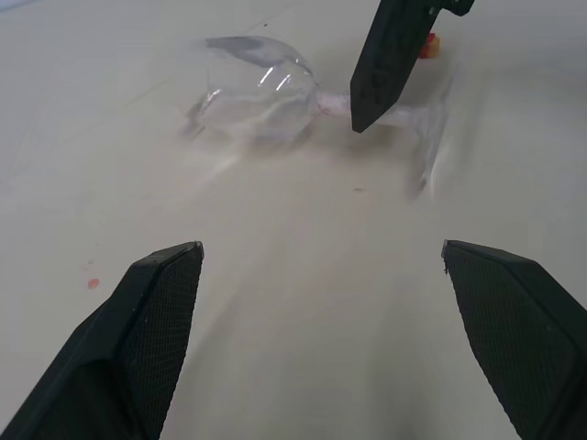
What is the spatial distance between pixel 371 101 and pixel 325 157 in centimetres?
4.8

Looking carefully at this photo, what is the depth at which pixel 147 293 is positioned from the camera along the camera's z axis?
0.07m

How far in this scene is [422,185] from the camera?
221mm

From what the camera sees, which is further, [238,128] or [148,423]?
[238,128]

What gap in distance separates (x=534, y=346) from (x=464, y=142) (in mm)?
205

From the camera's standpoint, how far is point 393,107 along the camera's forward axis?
0.26m

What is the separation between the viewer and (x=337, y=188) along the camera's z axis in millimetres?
226

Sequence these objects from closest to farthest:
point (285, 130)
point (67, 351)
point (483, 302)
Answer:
point (67, 351) < point (483, 302) < point (285, 130)

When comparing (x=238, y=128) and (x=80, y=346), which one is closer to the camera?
(x=80, y=346)

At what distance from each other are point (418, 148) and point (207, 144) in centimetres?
15.0

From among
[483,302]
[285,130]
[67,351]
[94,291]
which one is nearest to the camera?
[67,351]

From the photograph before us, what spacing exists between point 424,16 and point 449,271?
5.61 inches

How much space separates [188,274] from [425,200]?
163 mm

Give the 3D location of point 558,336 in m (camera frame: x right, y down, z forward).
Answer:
(0.045, 0.019, 0.060)

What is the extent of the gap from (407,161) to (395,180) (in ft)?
0.06

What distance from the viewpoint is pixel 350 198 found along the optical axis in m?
0.22

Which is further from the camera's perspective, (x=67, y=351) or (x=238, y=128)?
(x=238, y=128)

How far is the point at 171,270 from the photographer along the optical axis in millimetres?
79

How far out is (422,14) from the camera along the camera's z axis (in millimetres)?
178

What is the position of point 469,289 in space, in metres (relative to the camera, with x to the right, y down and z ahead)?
(0.044, 0.017, 0.090)

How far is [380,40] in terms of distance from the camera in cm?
19.0

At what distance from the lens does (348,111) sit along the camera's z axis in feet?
0.83

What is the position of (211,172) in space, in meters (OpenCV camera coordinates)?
(-0.056, -0.034, 0.249)
